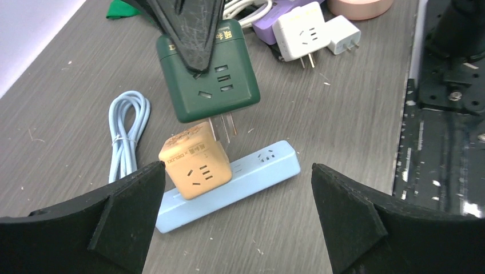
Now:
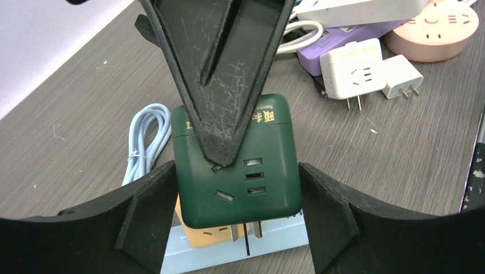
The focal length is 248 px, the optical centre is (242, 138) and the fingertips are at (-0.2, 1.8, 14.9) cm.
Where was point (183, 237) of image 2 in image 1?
[176, 196]
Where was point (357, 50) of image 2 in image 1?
[301, 14]
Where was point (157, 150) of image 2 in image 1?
[138, 132]
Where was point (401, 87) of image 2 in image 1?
[344, 42]
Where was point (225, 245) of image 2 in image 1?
[213, 192]
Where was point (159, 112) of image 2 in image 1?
[134, 98]
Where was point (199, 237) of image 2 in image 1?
[189, 188]
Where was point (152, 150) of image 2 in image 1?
[134, 132]
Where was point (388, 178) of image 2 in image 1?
[342, 119]
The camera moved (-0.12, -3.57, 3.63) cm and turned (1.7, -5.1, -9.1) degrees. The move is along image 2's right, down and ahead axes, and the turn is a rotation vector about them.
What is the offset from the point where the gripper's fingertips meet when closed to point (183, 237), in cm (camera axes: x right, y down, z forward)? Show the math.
Match in image 1: (176, 196)
Lens distortion: small
Corrected for the turn = (176, 196) rotated by (-1.7, 5.1, 9.1) degrees = (190, 193)
Parallax in y = 193 - 237 = -44 px
Pixels from centre = 193 - 138 = 55 px
Depth = (focal length * move down - pixels from centre * move ahead) / parallax = (248 * (-3.57) - 55 * 3.63) / (-44) = (-885.36 - 199.65) / (-44) = -1085.01 / (-44) = 24.7 cm
Right of the camera = (x - centre x) * depth / focal length = (183 - 242) * 24.7 / 248 = -5.9 cm
Down from the camera = (y - centre y) * depth / focal length = (237 - 138) * 24.7 / 248 = 9.9 cm
From the fingertips = (right, down, depth) - fingertips = (-5.9, 9.9, 24.7) - (-0.2, 1.8, 14.9) = (-5.7, 8.1, 9.8) cm
Would the fingertips close on that exact spot? no
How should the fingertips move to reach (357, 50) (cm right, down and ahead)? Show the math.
Match in image 1: (301, 14)
Lens distortion: small
Corrected for the turn = (301, 14) rotated by (-1.7, 5.1, 9.1) degrees = (343, 32)
Parallax in y = 32 - 50 = -18 px
Pixels from centre = 32 - 138 = -106 px
Depth = (focal length * move down - pixels from centre * move ahead) / parallax = (248 * (-3.57) - (-106) * 3.63) / (-18) = (-885.36 - (-384.78)) / (-18) = -500.58 / (-18) = 27.8 cm
Right of the camera ~ 13.0 cm
Down from the camera ~ -10.0 cm
From the fingertips = (right, down, depth) - fingertips = (13.0, -10.0, 27.8) - (-0.2, 1.8, 14.9) = (13.2, -11.8, 12.9) cm
Would the fingertips close on that exact spot? no
